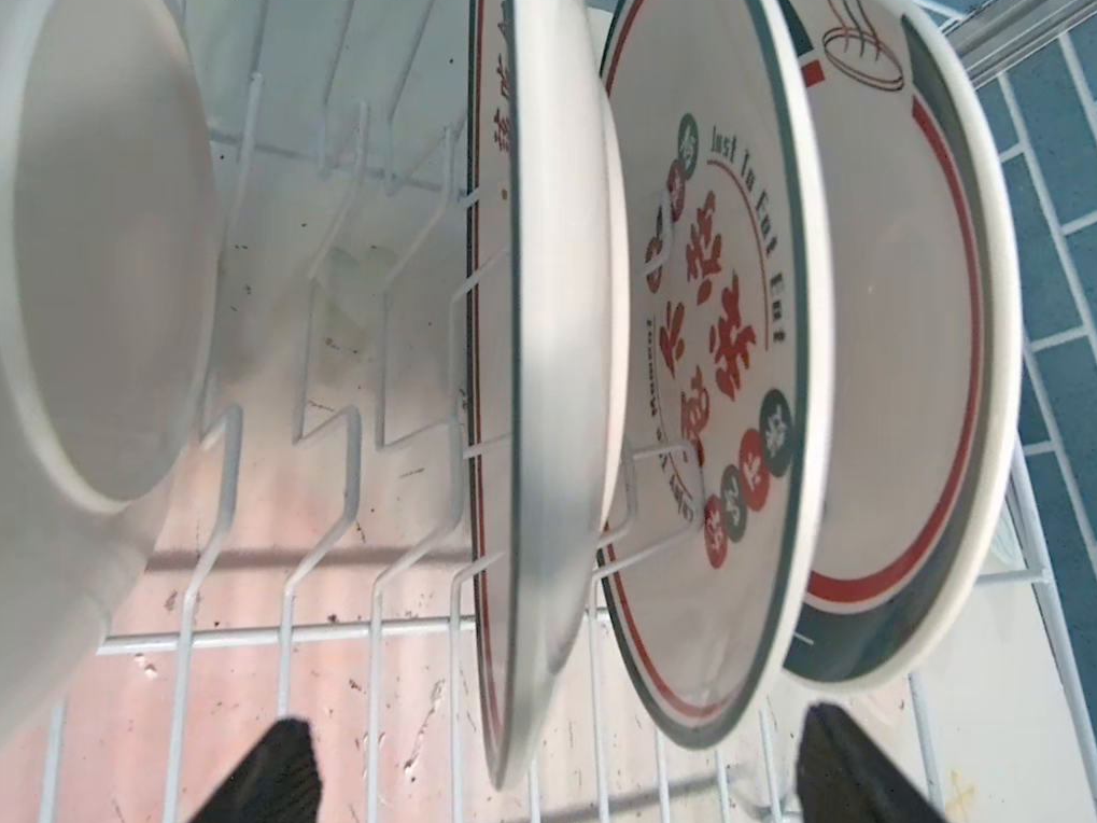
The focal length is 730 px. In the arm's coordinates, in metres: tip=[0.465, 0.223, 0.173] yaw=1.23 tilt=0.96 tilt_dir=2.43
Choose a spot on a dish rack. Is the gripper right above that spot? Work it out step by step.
Dish rack: at (363, 587)
Where the gripper would land: (494, 740)
Error right in the image ≈ 0.016 m, ignoring height (the point only appears left of the landing spot because of the viewpoint)
Error up in the image ≈ 0.031 m
Image right, in the arm's axes = (cos(yaw), sin(yaw)) = (cos(1.23), sin(1.23)) = (0.334, 0.942)
Image up, in the arm's axes = (-sin(yaw), cos(yaw)) = (-0.942, 0.334)
Move = error right × image right + error up × image up = 0.016 × (0.334, 0.942) + 0.031 × (-0.942, 0.334) = (-0.024, 0.025) m
Goal = tip + move = (0.465, 0.223) + (-0.024, 0.025) = (0.441, 0.248) m
Length of the move = √((-0.024)² + 0.025²) = 0.035 m
Lined up (within 0.02 m)? 0.035 ≥ 0.02, so no
